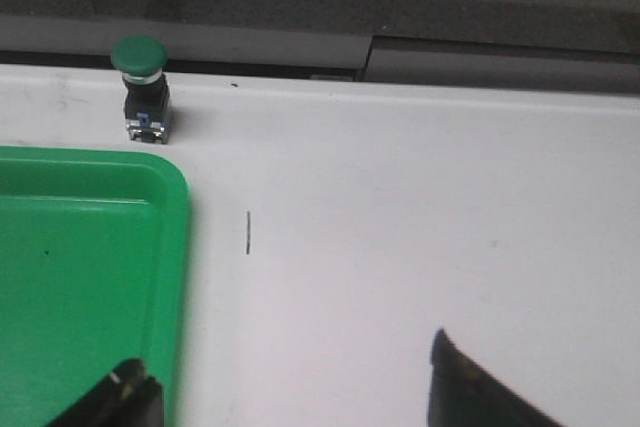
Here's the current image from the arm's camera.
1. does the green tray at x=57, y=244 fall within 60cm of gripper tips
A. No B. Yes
B. Yes
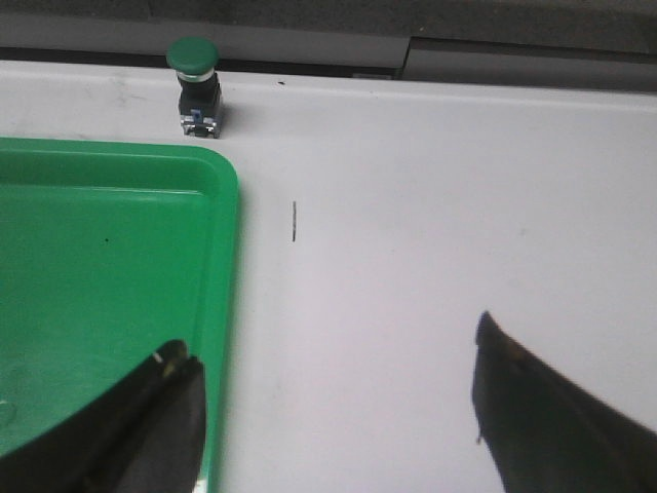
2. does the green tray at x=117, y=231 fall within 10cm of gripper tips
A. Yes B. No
B. No
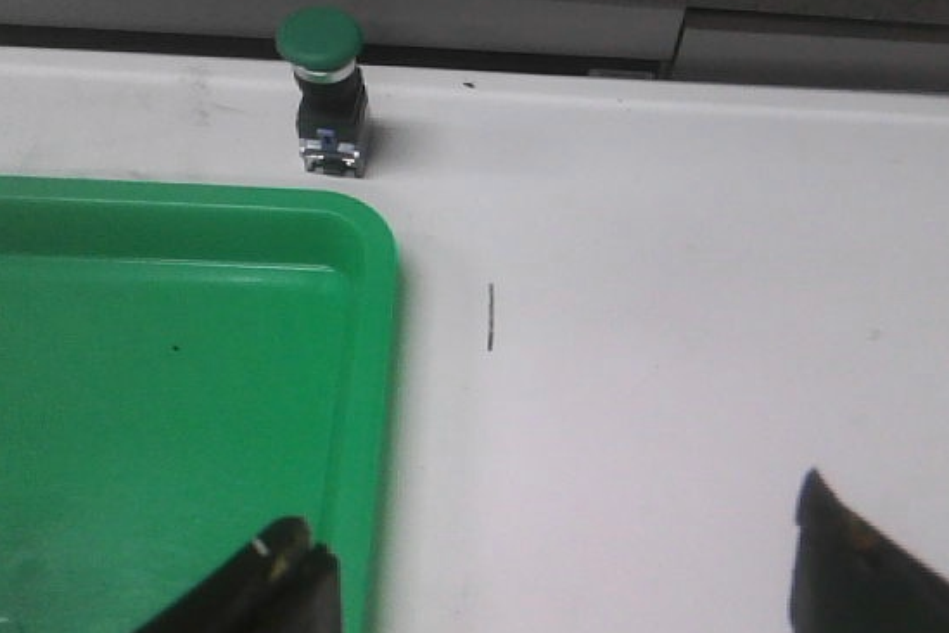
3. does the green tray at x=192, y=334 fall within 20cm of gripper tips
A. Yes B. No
B. No
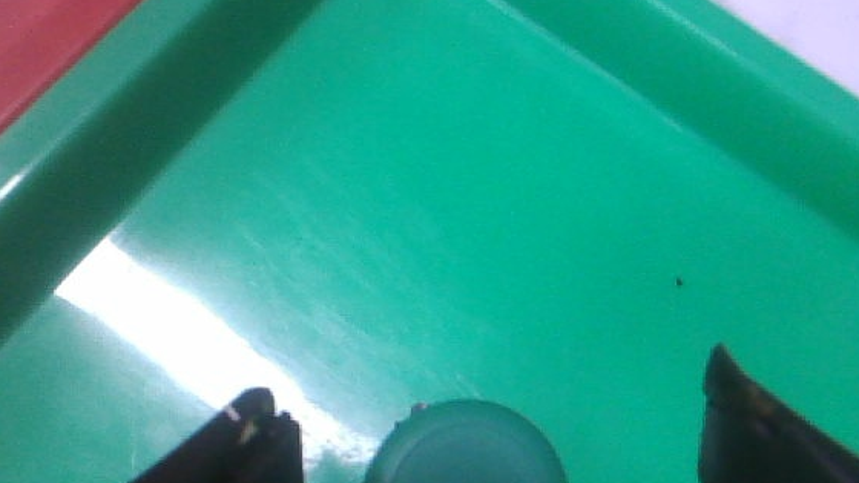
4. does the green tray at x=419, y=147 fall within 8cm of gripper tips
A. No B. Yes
A. No
